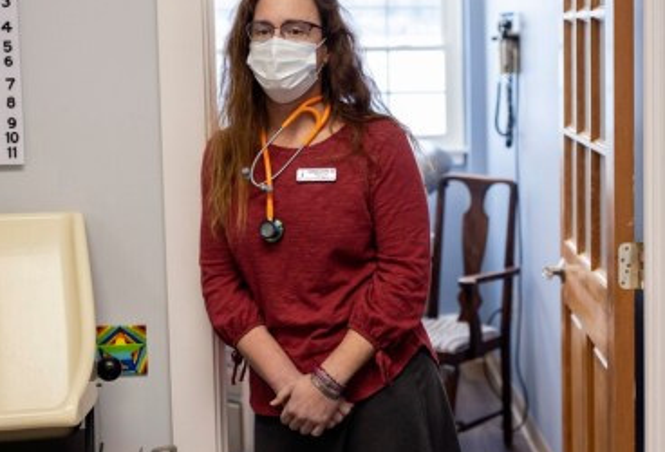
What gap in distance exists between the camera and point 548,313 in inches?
164

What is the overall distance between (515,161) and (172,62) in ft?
9.43

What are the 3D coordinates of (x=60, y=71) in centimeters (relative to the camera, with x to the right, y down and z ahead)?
(-53, -30, 233)

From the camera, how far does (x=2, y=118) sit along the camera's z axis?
7.66 ft

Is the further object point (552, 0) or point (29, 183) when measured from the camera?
point (552, 0)

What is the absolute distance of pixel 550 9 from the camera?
4.00 metres

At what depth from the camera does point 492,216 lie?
5360mm

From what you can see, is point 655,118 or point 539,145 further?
point 539,145

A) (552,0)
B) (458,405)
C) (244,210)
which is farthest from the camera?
(458,405)

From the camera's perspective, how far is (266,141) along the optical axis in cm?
219

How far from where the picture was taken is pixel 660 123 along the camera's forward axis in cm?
232

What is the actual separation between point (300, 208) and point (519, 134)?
2.90 meters

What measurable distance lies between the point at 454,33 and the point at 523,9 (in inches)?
60.5

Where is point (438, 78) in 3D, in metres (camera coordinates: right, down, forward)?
(0.56, -0.78, 6.23)

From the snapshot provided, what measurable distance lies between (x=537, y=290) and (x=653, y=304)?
6.66 feet

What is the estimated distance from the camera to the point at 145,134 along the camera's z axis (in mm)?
2340

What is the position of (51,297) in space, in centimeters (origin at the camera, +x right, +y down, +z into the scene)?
(-53, 13, 228)

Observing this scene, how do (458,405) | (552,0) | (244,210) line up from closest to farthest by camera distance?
(244,210)
(552,0)
(458,405)

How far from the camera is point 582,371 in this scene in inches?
115

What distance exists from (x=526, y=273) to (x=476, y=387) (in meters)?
0.87

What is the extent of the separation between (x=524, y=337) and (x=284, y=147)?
9.07ft

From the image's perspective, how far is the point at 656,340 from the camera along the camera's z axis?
2.39 meters

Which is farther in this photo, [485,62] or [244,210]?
[485,62]
